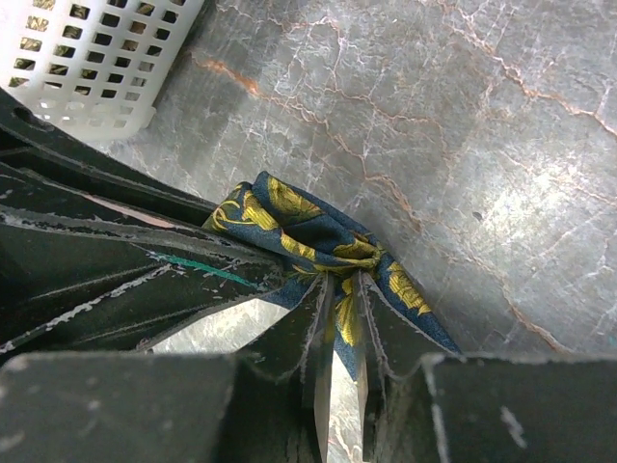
> With respect to the gripper, is the white basket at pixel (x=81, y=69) located on the left or on the right?
left
> How much more must the gripper move forward for its fingers to be level with the white basket?
10.6 cm
> left shift needed to align gripper with the fabric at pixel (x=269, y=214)?
yep
